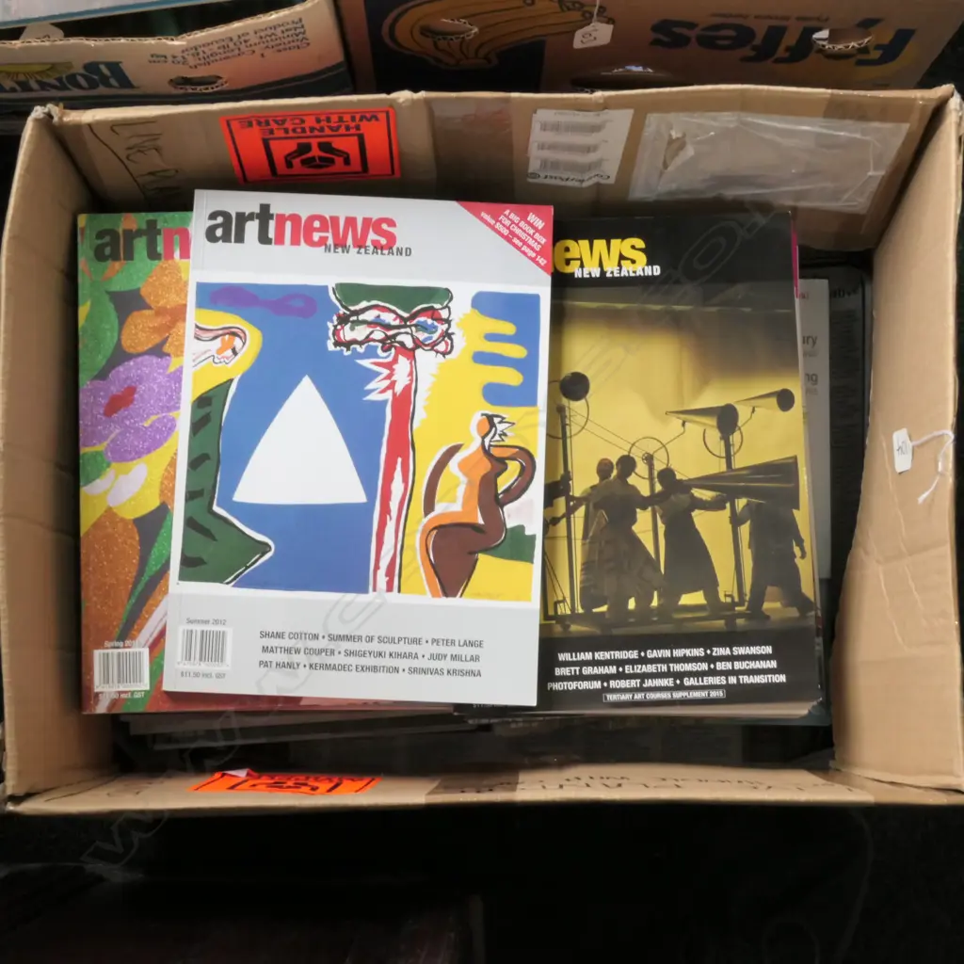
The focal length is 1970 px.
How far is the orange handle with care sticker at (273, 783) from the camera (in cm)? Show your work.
Opposite edges: (204, 781), (375, 784)
Actual size ≈ 9.8 cm
Apparent size = sqrt((375 - 204)^2 + (784 - 781)^2) = 171 px
Depth = focal length * actual size / apparent size = 1970 * 9.8 / 171 = 112.9 cm
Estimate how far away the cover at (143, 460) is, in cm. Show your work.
Opposite edges: (185, 212), (191, 710)
Actual size ≈ 28.8 cm
Apparent size = sqrt((191 - 185)^2 + (710 - 212)^2) = 498 px
Depth = focal length * actual size / apparent size = 1970 * 28.8 / 498 = 113.9 cm
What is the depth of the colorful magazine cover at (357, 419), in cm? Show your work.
Opposite edges: (357, 197), (357, 700)
Actual size ≈ 28.9 cm
Apparent size = 700 - 197 = 503 px
Depth = focal length * actual size / apparent size = 1970 * 28.9 / 503 = 113.2 cm
